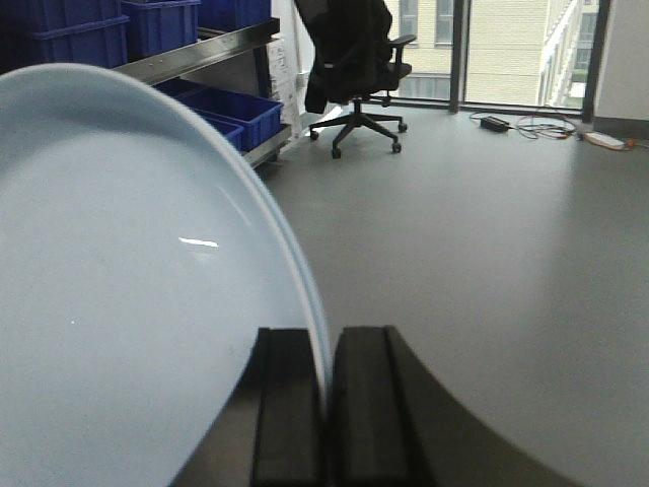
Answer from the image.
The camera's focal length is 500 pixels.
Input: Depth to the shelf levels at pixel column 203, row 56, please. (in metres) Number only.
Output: 2.125
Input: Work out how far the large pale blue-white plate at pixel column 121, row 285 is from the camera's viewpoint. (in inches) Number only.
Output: 7.7
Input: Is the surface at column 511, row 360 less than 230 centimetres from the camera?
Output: yes
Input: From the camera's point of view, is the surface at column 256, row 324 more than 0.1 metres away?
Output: yes
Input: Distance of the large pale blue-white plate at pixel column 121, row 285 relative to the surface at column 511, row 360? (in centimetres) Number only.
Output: 141.0
